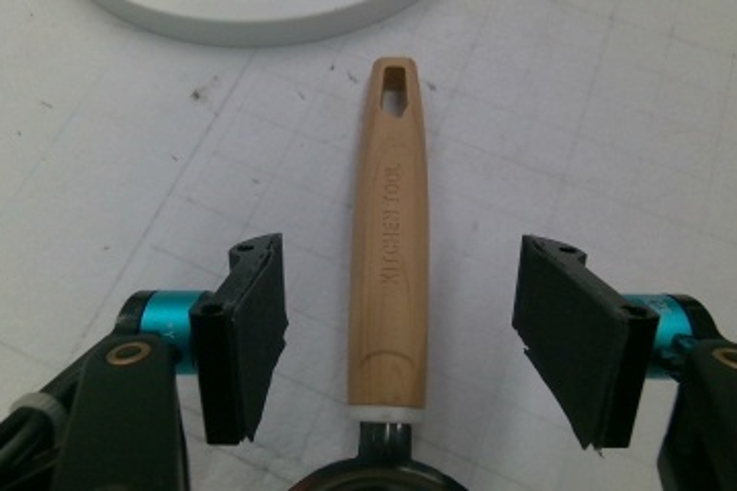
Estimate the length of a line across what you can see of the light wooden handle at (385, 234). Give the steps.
Actual size ≈ 2.2 cm
Edges: (354, 234), (427, 236)
Size in pixels = √((427 - 354)² + (236 - 234)²) = 73 px
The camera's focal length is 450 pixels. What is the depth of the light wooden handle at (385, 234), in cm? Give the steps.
Distance = focal length · actual size / size in pixels = 450 · 2.2 / 73 = 13.6 cm
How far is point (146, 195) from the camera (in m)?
0.157
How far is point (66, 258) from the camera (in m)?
0.149
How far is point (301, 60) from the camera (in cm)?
17.5
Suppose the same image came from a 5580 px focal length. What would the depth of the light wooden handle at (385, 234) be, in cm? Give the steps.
Distance = focal length · actual size / size in pixels = 5580 · 2.2 / 73 = 168.2 cm
